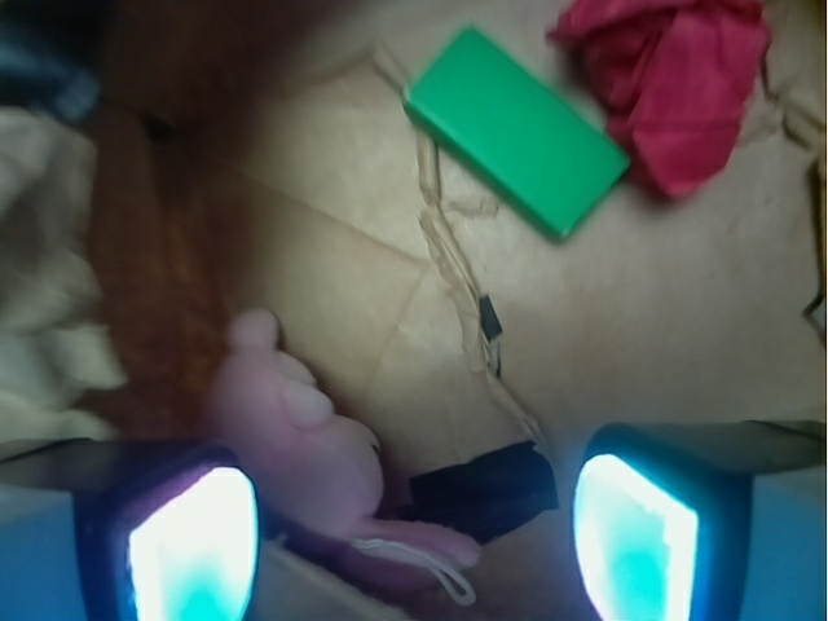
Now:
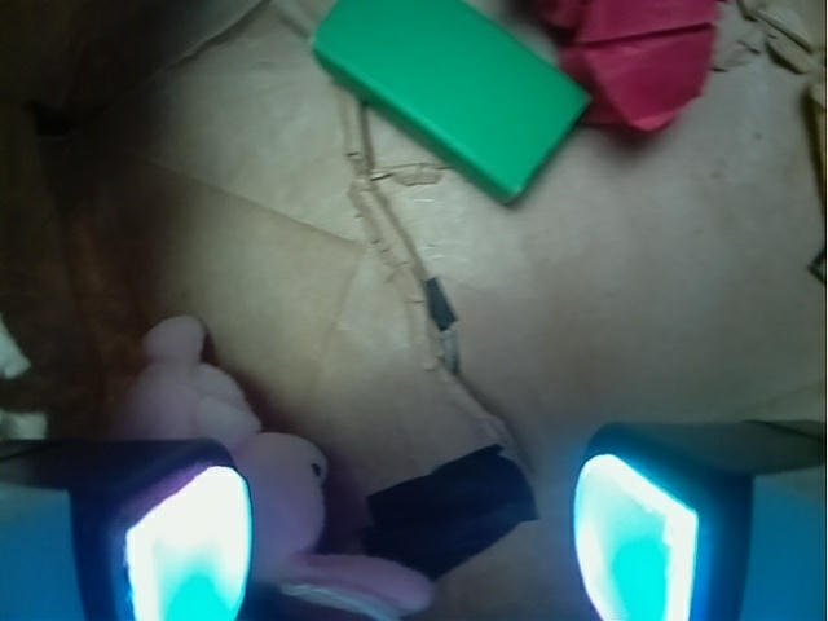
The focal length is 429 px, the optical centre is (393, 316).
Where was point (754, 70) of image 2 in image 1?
[771, 145]
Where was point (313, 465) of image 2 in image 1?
[373, 445]
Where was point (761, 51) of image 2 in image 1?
[778, 129]
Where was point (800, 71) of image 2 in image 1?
[810, 148]
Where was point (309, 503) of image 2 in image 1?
[374, 476]
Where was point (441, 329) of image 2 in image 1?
[488, 339]
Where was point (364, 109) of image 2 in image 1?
[436, 149]
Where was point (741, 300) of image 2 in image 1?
[743, 335]
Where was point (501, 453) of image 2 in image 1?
[534, 448]
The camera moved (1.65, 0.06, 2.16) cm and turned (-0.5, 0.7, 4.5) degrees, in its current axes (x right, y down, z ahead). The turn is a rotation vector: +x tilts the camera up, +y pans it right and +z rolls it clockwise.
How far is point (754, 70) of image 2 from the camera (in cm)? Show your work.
In image 1: (771, 145)
Lens distortion: too large to triangulate
Estimated depth: about 9.4 cm
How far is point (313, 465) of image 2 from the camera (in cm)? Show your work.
In image 1: (373, 445)
Lens distortion: small
With the camera's turn undone = (373, 445) rotated by (0.5, -0.7, -4.5) degrees = (378, 442)
Parallax in x = 378 - 313 = 65 px
Pixels from centre = 378 - 393 = -15 px
Depth = (focal length * move right - pixels from centre * move ahead) / parallax = (429 * 1.65 - (-15) * 2.16) / 65 = (707.85 - (-32.4)) / 65 = 740.25 / 65 = 11.4 cm
